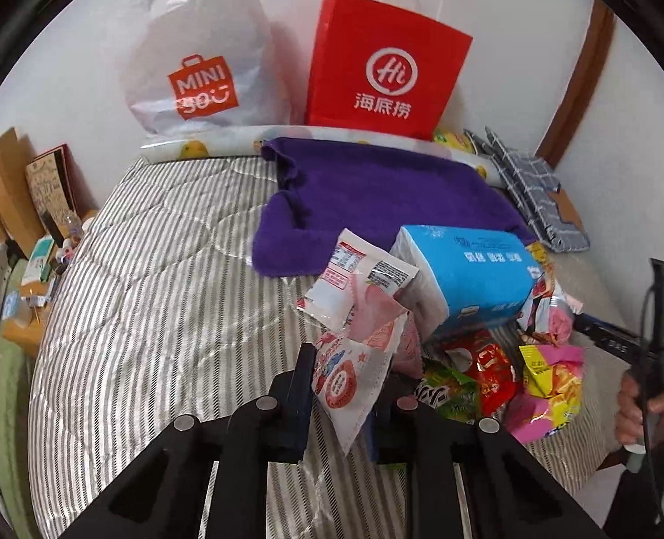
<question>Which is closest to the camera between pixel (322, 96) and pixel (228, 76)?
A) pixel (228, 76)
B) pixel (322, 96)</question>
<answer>A</answer>
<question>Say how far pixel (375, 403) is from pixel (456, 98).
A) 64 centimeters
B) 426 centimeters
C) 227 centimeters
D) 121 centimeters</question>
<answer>A</answer>
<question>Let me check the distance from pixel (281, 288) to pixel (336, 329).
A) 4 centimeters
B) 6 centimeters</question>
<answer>B</answer>
